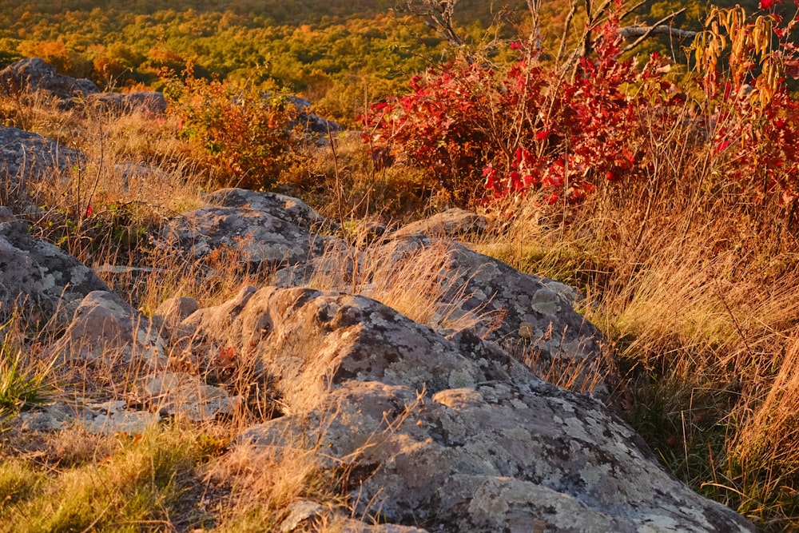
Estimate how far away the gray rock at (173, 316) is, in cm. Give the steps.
Endpoints: (157, 328), (194, 297)
Actual span: about 21.5 cm
Apparent span = sqrt((194 - 157)^2 + (328 - 297)^2) = 48 px
Focal length: about 670 px
Depth = focal length * actual span / apparent span = 670 * 21.5 / 48 = 300.1 cm
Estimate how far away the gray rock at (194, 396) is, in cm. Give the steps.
Endpoints: (139, 385), (236, 404)
Actual span: about 33.2 cm
Apparent span = sqrt((236 - 139)^2 + (404 - 385)^2) = 99 px
Depth = focal length * actual span / apparent span = 670 * 33.2 / 99 = 224.7 cm
